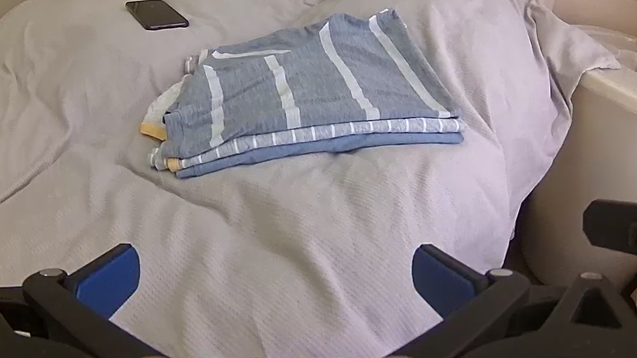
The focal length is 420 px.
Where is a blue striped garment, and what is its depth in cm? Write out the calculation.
Position in the image: (308, 86)
Endpoints: (166, 108), (436, 73)
Apparent span = √((436 - 166)² + (108 - 73)²) = 272 px
Physical span ≈ 30.8 cm
Depth = focal length · physical span / apparent span = 420 · 30.8 / 272 = 47.6 cm
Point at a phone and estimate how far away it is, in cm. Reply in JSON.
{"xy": [157, 14], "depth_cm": 66.6}
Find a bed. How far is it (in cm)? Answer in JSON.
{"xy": [5, 137], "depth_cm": 49.7}
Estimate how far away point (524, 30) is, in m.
0.651
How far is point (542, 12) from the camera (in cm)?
67.6
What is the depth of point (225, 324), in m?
0.250
